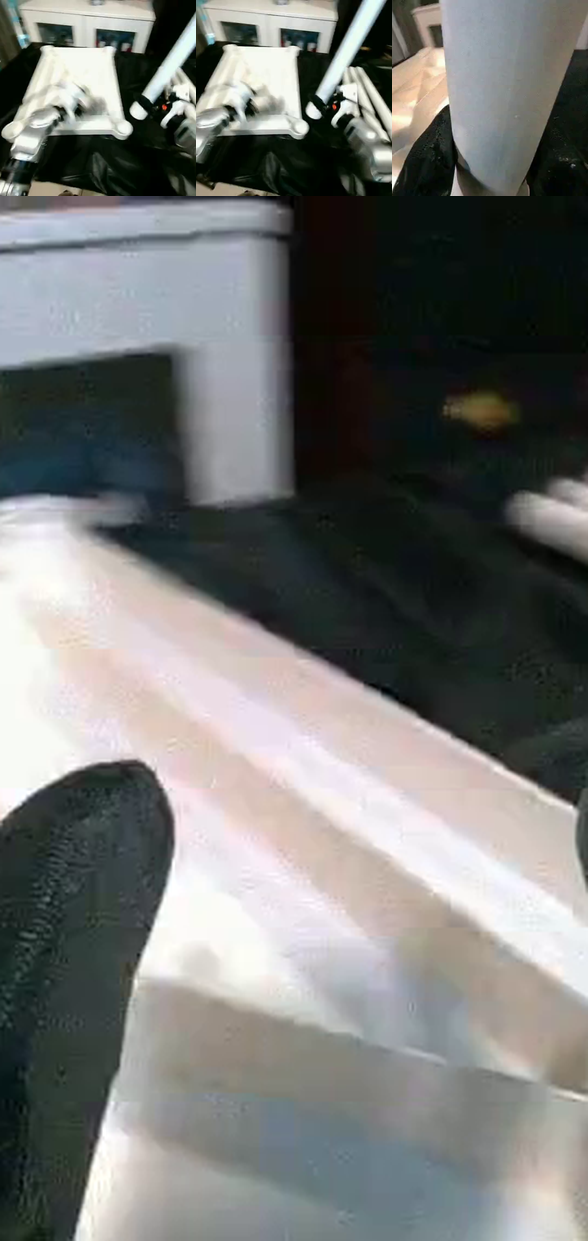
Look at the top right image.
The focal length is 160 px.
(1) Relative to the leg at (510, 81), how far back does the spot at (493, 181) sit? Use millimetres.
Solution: 21
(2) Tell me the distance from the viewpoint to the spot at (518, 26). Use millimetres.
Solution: 43
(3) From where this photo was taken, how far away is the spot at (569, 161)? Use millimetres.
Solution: 60
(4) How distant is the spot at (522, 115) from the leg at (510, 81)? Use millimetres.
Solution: 14
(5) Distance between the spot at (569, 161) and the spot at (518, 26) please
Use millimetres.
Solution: 50
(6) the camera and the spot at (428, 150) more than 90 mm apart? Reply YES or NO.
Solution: NO
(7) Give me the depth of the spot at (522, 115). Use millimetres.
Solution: 56
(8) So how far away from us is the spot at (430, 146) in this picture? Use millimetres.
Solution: 61
